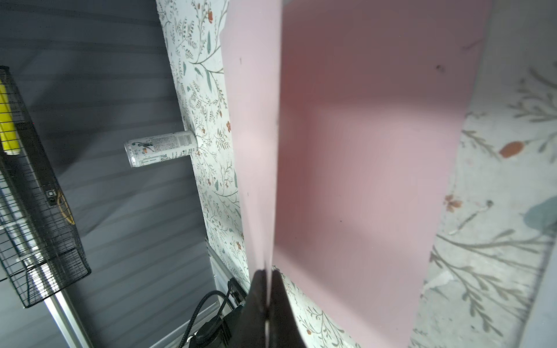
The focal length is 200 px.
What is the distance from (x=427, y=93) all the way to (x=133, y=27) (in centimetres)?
64.2

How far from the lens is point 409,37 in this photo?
4.14 inches

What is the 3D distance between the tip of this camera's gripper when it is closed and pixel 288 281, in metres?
0.231

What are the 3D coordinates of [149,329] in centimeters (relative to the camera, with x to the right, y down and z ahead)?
(-38.9, 49.2, 64.1)

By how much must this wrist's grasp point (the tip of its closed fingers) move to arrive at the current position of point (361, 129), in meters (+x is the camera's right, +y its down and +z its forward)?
(0.066, -0.077, 0.043)

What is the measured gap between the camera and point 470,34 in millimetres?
89

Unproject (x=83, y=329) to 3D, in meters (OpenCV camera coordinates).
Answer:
(-0.493, 0.401, 0.520)

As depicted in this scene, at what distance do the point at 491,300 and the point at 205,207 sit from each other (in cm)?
56.2

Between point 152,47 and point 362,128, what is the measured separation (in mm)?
599

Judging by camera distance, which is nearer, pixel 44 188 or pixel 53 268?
pixel 44 188

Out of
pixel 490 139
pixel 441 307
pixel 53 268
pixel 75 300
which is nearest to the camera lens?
pixel 490 139

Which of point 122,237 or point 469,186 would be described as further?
point 122,237

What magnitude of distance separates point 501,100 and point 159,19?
26.57 inches

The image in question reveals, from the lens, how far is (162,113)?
1.817 ft

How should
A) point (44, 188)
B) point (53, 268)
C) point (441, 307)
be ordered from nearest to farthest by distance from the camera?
point (441, 307)
point (44, 188)
point (53, 268)

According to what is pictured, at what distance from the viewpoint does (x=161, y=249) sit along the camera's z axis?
619 mm

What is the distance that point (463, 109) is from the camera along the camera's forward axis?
0.097 m

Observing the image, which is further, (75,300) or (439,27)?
(75,300)

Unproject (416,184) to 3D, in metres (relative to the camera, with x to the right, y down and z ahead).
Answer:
(0.092, 0.009, 0.121)

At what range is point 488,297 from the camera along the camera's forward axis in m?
0.110

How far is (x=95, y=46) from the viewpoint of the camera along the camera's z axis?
45.2cm

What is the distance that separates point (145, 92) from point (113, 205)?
0.298 m

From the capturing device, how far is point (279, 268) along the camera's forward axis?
0.304 m

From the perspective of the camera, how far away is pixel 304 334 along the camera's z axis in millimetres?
299

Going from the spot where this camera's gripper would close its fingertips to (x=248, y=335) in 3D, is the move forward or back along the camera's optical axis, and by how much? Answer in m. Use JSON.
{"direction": "back", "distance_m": 0.036}

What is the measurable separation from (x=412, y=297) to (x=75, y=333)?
769mm

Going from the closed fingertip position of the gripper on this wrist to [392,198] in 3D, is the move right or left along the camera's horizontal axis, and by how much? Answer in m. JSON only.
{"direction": "right", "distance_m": 0.086}
